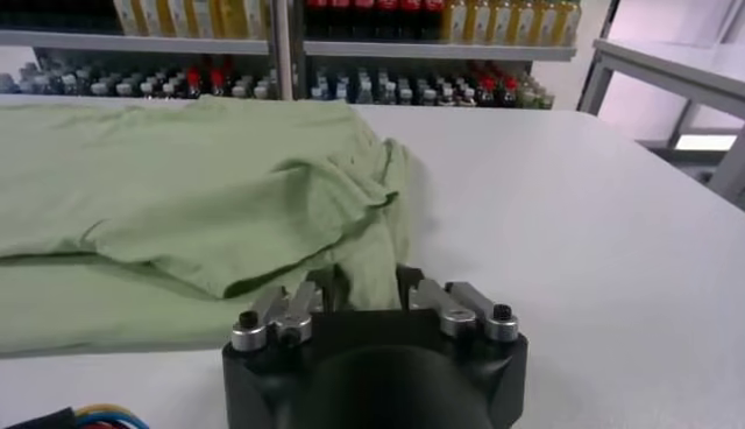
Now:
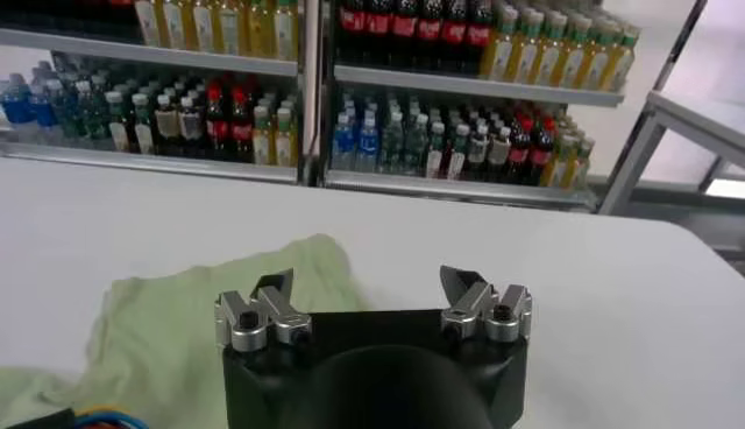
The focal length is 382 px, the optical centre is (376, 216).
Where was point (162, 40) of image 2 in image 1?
[140, 29]
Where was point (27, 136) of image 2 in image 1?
hidden
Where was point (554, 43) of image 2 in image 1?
[506, 4]
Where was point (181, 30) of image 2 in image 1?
[156, 19]
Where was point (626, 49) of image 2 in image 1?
[573, 5]
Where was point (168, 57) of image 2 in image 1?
[146, 44]
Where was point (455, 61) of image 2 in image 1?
[415, 28]
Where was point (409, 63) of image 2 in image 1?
[373, 34]
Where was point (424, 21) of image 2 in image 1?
out of view
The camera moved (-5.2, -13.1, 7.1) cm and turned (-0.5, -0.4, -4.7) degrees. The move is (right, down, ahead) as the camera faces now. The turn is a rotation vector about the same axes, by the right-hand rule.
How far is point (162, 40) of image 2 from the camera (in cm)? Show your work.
Same point in image 1: (140, 29)
Lens distortion: small
Without the rotation = (140, 29) rotated by (0.5, 0.4, 4.7) degrees = (159, 7)
Shift in y = 7 - 40 = -33 px
Pixels from centre = 7 - 216 = -209 px
Depth = (focal length * move down - pixels from centre * move ahead) / shift = (382 * (-13.1) - (-209) * 7.1) / (-33) = (-5004.2 - (-1483.9)) / (-33) = -3520.3 / (-33) = 106.7 cm
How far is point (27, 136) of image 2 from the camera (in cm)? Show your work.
Same point in image 1: hidden, so can't triangulate
Depth by eye ~ 115.4 cm
